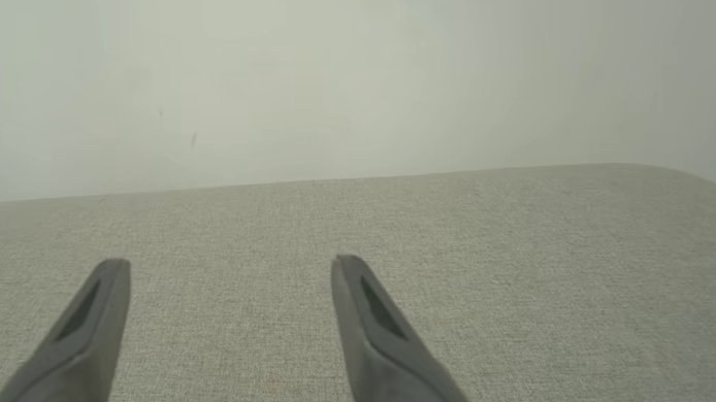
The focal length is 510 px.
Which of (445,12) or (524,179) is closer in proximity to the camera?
(524,179)

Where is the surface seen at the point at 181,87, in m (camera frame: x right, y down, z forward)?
(-0.199, -0.131, 0.558)

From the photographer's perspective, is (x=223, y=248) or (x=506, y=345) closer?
(x=506, y=345)

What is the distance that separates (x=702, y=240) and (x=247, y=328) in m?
0.29

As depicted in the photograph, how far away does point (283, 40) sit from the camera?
55.4 cm

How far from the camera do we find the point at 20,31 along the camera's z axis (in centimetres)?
51.3

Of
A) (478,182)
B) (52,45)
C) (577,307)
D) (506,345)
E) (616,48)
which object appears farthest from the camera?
(616,48)

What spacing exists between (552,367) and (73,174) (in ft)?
1.85

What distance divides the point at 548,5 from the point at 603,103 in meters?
0.12

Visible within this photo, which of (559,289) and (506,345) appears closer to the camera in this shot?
(506,345)

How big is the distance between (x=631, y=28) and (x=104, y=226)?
55.3cm

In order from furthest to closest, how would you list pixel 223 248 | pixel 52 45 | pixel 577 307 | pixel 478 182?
pixel 52 45, pixel 478 182, pixel 223 248, pixel 577 307

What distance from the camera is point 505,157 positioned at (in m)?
0.63

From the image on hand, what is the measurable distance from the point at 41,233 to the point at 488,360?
32.8cm

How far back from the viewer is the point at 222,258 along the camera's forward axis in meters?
0.32

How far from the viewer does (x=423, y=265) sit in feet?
1.03

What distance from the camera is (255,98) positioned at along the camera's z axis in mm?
574

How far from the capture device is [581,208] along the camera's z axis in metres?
0.40

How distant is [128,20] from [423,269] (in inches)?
16.88

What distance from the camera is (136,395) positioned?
211mm

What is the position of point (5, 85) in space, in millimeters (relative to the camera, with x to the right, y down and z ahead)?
(-407, -141, 531)

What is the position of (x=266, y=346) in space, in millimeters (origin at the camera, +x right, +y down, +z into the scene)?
(-45, 73, 244)

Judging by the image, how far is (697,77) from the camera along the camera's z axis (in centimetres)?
61.4
